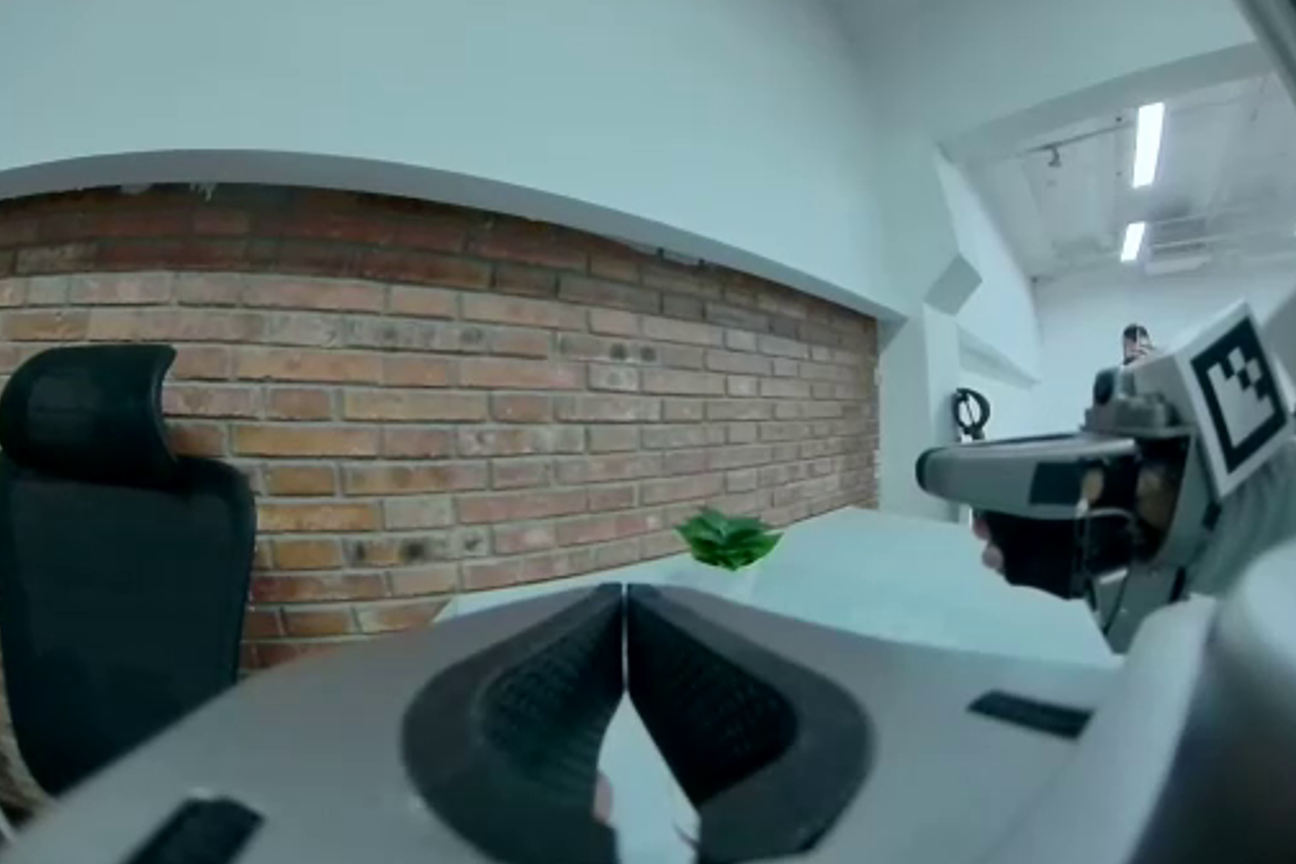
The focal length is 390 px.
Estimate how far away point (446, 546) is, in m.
0.59
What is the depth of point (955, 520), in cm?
129.1
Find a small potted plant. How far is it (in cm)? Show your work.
Location: (723, 543)
Edge pixels: (680, 530), (754, 566)
Size in the image = √((754 - 680)² + (566 - 530)²) = 82 px
True size ≈ 12.3 cm
Distance = focal length × true size / size in the image = 390 × 12.3 / 82 = 58.5 cm
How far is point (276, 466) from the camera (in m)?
0.46
